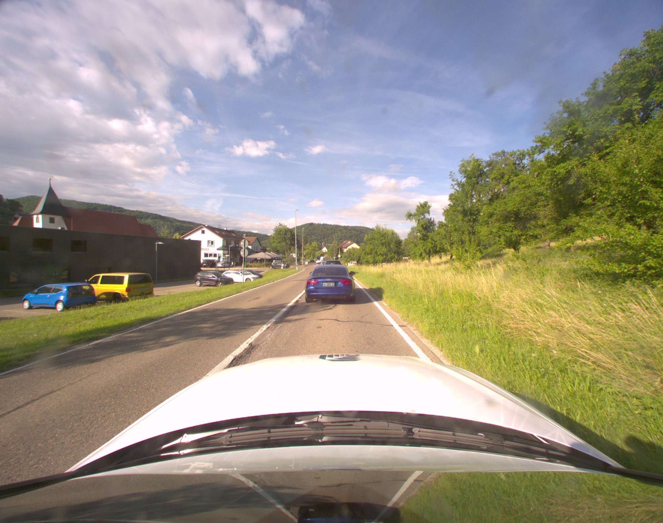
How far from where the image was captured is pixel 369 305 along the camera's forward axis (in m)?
8.31

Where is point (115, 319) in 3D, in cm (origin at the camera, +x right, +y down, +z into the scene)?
(-690, 184, 777)

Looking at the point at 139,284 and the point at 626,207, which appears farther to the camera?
the point at 139,284

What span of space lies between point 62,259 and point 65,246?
1214mm

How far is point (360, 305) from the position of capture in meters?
8.40

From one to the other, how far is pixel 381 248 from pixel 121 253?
32127mm

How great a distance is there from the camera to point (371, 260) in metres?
35.1

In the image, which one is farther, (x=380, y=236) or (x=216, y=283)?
(x=380, y=236)

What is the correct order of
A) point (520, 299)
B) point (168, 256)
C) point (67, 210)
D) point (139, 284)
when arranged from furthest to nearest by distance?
point (67, 210) > point (168, 256) > point (139, 284) > point (520, 299)

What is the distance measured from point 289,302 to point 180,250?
1338 inches

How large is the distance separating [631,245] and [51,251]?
36.6m

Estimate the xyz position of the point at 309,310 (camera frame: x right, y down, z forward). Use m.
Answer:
(-0.82, 1.55, 7.65)

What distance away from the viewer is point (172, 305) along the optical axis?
9.93 m

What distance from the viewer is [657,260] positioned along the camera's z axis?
16.0 ft

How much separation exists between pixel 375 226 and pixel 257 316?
1255 inches

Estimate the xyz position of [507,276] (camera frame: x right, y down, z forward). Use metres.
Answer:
(6.01, 0.58, 8.71)

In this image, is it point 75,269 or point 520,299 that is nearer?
point 520,299

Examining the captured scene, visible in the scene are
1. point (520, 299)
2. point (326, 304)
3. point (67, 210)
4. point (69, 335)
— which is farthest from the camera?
point (67, 210)

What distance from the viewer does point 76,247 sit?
2602 centimetres

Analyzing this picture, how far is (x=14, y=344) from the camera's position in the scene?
225 inches

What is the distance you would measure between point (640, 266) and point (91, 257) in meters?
37.4

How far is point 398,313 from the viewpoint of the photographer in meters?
7.04

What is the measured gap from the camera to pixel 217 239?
204 feet
